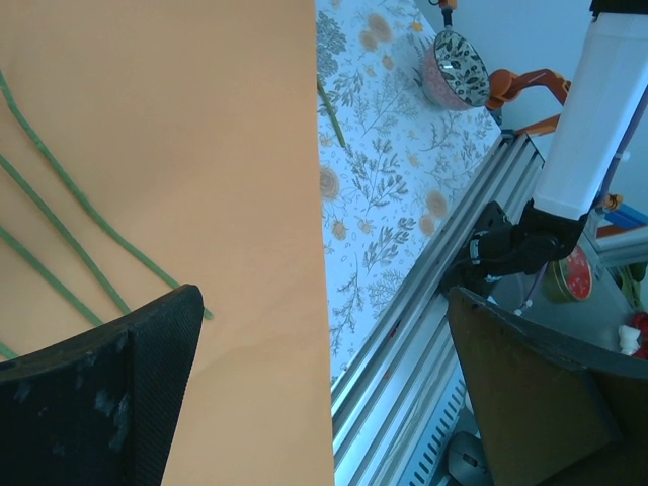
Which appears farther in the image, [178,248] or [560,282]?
[560,282]

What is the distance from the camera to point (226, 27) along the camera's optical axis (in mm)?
417

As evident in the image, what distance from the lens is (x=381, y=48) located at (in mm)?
551

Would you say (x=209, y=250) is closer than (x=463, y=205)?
Yes

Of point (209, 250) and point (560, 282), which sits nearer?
point (209, 250)

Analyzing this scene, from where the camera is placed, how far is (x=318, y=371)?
1.249 feet

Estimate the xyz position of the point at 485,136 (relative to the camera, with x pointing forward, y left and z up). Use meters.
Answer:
(0.645, -0.270, 0.176)

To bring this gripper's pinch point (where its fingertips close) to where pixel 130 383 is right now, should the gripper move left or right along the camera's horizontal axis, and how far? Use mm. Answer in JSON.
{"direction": "left", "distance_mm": 47}

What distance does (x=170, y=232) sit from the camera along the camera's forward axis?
13.23 inches

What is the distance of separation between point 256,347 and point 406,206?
0.263 m

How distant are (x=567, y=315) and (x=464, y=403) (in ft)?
0.919

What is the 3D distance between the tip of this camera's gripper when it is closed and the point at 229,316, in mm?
218

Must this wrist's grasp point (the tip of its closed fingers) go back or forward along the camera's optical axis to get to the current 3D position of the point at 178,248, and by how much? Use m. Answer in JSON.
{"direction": "forward", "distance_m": 0.187}

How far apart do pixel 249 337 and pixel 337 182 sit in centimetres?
19.9

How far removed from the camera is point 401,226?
1.602 feet

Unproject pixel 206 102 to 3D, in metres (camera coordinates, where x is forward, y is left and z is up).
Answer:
(0.383, 0.111, 0.137)

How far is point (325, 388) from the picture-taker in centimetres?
38.0

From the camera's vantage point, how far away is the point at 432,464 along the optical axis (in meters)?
0.428

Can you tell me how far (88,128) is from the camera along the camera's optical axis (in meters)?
0.320

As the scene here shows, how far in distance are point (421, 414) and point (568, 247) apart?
0.804 ft

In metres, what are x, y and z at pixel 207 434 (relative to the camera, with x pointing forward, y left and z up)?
(0.314, 0.090, -0.152)

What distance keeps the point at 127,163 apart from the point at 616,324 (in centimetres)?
82.1

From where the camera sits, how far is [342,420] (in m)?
0.384

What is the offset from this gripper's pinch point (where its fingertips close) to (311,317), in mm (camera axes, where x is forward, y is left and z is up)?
(241, 10, -54)

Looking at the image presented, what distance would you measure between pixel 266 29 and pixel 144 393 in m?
0.444

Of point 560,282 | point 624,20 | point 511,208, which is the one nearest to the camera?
point 624,20

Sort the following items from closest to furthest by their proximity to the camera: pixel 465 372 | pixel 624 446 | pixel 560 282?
pixel 624 446
pixel 465 372
pixel 560 282
